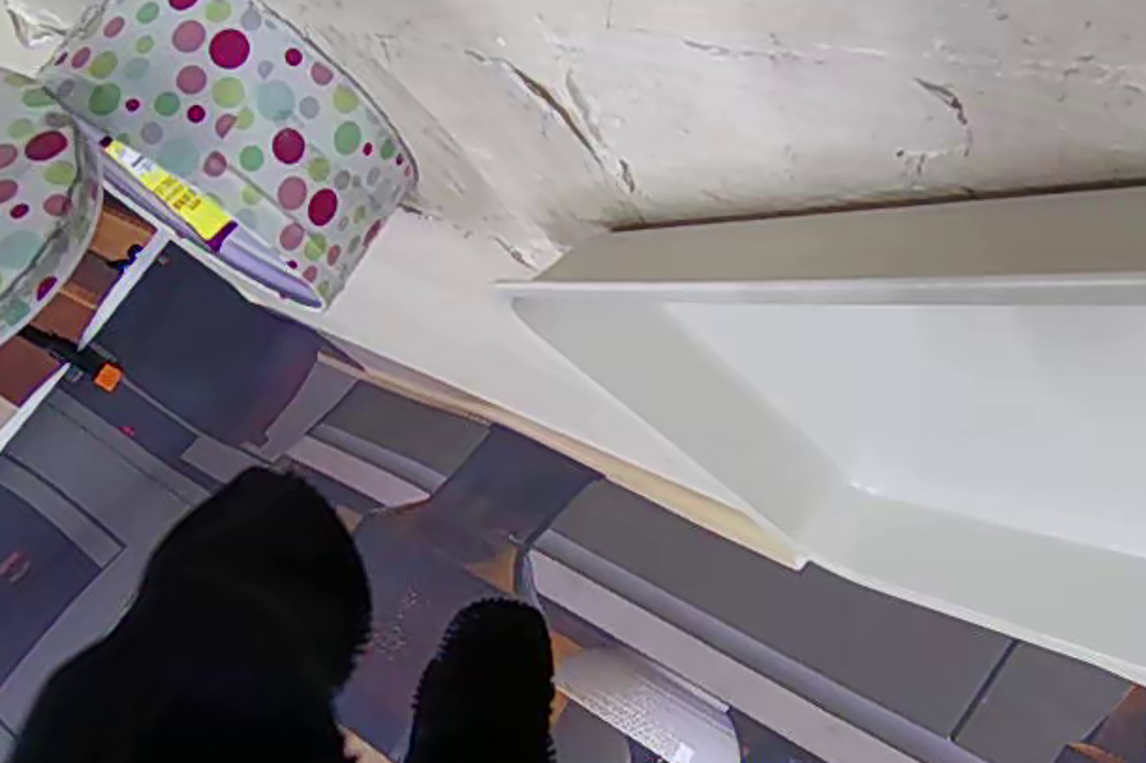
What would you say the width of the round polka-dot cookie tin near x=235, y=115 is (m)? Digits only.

0.066

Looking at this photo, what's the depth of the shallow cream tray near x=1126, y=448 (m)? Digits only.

0.299

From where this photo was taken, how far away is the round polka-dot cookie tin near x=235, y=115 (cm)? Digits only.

36.2

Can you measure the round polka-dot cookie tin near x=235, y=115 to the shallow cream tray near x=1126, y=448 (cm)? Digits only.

31.6

